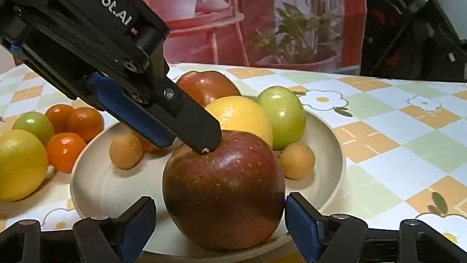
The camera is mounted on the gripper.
Give the depth of the beige plate relative to the camera. In cm, please. Around 23.7cm.
would the dark red apple @ (223, 197) be more than 8.8cm across
(yes/no) No.
what is distance between the lemon @ (14, 161) and the beige plate @ (100, 189)
In cm, please. Around 7.4cm.
Of the two, the dark red apple @ (223, 197) and the lemon @ (14, 161), which is closest to the camera? The dark red apple.
